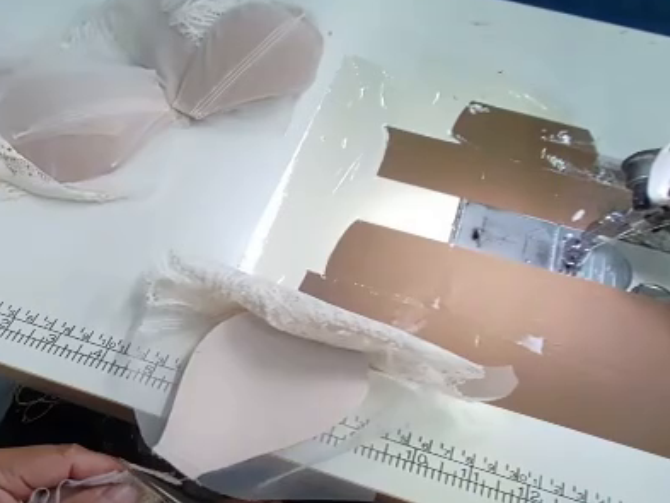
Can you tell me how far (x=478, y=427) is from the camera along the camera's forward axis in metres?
0.287

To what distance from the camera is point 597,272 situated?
1.286ft

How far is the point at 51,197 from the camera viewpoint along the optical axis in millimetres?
281

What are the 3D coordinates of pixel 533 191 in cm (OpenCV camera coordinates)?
(10.9, -4.3, 42.5)

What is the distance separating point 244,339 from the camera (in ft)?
0.836

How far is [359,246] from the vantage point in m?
0.343

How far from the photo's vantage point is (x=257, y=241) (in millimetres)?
320

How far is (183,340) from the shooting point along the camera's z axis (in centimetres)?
25.3

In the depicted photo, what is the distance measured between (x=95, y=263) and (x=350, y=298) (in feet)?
0.450

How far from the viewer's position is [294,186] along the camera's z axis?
35.9cm

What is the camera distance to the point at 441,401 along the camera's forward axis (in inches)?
11.41

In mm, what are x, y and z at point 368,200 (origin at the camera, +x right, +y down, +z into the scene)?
(16, -38, 371)

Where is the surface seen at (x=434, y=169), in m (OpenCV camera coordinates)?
(0.053, -0.064, 0.410)
